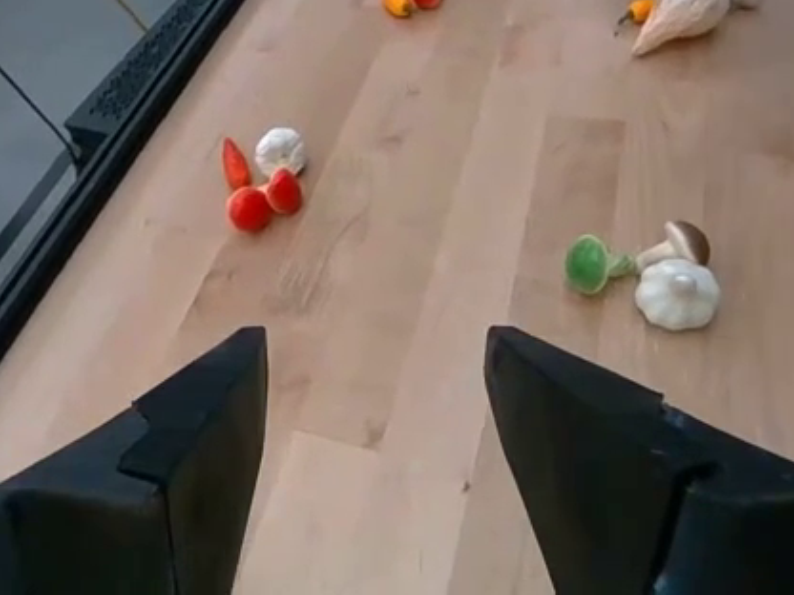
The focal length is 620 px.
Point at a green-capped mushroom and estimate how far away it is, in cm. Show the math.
Location: (590, 264)
Opposite edges: (583, 292), (608, 249)
Span in pixels = sqrt((608 - 583)^2 + (292 - 249)^2) = 50 px
Actual span ≈ 2.6 cm
Depth = focal length * actual span / span in pixels = 620 * 2.6 / 50 = 32.2 cm
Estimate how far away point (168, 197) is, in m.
0.459
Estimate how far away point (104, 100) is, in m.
1.075
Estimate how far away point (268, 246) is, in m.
0.407
